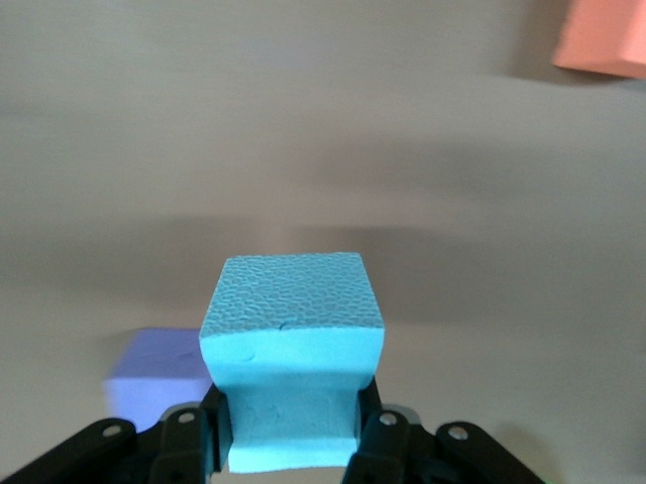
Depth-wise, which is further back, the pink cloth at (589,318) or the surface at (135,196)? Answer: Can't see any pink cloth
What's the distance from my viewpoint to the block at (293,358)? Answer: About 125 millimetres
